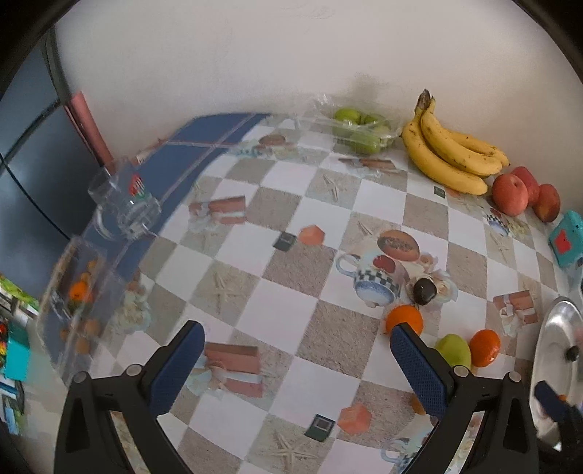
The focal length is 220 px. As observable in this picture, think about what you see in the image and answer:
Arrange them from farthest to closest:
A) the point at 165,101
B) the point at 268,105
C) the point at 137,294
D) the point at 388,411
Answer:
the point at 165,101 > the point at 268,105 > the point at 137,294 > the point at 388,411

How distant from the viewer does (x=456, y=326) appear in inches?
7.28

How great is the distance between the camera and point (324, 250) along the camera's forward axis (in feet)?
0.812

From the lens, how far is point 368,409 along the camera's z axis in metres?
0.159

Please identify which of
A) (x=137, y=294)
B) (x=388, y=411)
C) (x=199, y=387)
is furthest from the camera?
(x=137, y=294)

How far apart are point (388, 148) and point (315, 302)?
0.303 metres

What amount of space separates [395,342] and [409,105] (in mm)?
431

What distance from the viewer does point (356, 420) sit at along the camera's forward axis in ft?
0.508

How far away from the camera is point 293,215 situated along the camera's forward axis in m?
0.275

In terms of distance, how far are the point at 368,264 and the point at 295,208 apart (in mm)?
116

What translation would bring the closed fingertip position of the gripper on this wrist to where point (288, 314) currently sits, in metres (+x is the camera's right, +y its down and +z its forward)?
(-0.006, 0.022, 0.085)

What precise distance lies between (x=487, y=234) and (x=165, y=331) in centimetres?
43.5

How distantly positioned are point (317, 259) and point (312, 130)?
0.818 ft

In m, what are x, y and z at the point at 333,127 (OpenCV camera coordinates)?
(0.061, -0.203, 0.306)

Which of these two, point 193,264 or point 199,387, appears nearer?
point 199,387

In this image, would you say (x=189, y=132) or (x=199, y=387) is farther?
(x=189, y=132)

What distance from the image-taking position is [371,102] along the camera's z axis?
34.7 cm

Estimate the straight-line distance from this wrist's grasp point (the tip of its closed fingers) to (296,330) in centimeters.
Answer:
8.3

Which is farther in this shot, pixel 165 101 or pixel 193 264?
pixel 165 101

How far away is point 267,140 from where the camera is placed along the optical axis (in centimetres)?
37.9

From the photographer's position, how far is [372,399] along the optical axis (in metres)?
0.164

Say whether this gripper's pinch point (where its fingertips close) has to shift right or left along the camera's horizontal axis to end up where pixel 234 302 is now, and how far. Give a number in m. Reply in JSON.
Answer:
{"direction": "left", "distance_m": 0.063}

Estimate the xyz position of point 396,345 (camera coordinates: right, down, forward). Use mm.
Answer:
(51, 45, 100)

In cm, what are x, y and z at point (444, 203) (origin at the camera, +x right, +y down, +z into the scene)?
(21.3, -7.6, 26.2)

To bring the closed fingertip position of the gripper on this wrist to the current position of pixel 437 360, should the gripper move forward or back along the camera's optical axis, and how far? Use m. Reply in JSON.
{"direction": "back", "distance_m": 0.061}

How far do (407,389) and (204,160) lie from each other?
0.463 meters

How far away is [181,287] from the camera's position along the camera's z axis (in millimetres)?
240
